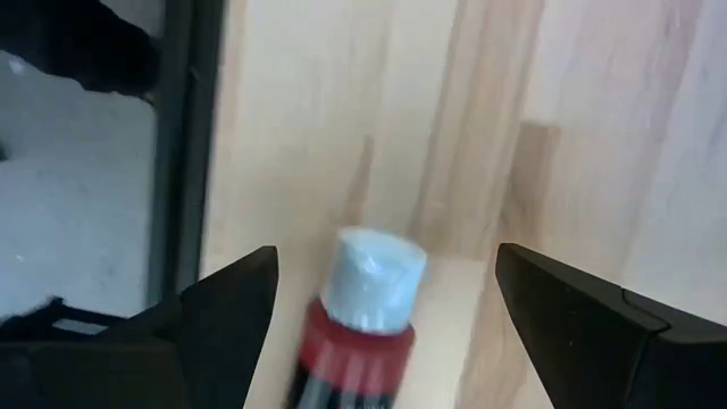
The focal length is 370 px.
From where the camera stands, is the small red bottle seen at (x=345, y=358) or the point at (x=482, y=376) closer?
the small red bottle seen at (x=345, y=358)
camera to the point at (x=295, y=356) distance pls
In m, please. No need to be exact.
about 0.13 m
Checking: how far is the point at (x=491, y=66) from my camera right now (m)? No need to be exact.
about 0.11 m
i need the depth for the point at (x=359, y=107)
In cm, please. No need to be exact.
about 12 cm
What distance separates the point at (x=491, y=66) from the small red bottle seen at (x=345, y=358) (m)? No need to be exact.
about 0.09 m
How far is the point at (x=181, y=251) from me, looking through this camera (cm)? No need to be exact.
about 13 cm
